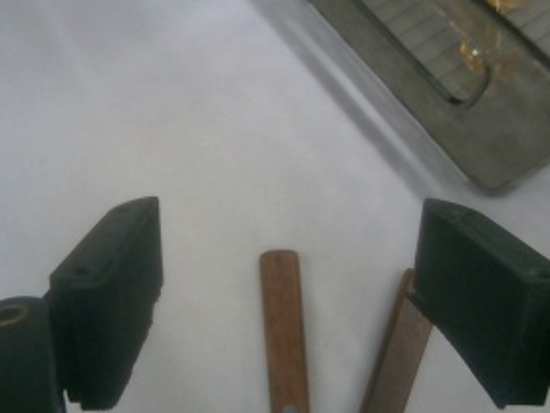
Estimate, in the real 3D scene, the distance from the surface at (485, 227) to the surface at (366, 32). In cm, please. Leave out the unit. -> 14.0
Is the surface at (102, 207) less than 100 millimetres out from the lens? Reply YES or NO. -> NO
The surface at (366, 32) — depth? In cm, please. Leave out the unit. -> 19.8
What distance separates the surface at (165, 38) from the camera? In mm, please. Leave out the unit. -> 225
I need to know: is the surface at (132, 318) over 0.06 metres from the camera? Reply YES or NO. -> YES
